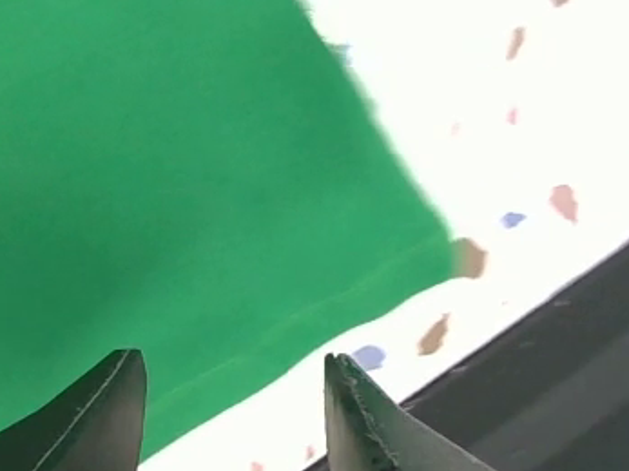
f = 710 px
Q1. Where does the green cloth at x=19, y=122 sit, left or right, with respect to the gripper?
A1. Left

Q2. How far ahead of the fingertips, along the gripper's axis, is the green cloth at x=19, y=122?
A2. Roughly 72 mm

